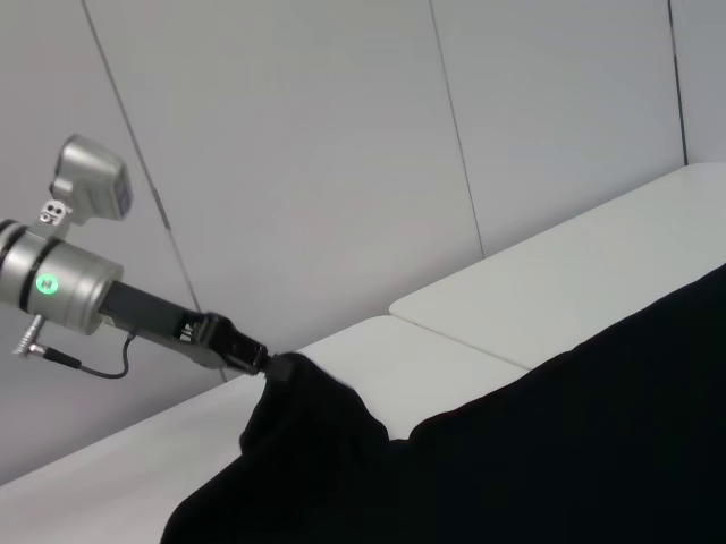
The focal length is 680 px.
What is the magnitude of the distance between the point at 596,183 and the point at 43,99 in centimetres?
73.1

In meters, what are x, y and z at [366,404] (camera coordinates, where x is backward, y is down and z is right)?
(-0.628, 0.119, -0.003)

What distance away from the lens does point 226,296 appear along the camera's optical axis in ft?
2.598

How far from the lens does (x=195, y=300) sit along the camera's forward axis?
2.552ft

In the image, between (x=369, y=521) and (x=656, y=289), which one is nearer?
(x=369, y=521)

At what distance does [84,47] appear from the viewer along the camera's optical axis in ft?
2.226

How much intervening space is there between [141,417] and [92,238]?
0.668 ft

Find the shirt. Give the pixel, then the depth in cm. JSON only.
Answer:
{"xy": [545, 455], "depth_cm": 48.7}

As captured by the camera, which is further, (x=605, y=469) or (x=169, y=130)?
(x=169, y=130)

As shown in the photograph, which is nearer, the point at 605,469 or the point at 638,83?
the point at 605,469

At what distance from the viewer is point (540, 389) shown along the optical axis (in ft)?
1.867

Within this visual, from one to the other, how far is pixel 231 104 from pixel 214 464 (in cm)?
38.2

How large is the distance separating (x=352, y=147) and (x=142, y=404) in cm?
38.0

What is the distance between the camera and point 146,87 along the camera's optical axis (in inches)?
28.01

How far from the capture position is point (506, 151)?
92.9 cm

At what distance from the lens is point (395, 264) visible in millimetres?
886

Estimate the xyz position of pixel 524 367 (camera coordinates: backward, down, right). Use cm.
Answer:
(-61.8, 8.4, 13.9)

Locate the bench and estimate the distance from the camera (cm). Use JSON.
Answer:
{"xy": [545, 285], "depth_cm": 78.0}

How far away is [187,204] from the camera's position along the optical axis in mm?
754
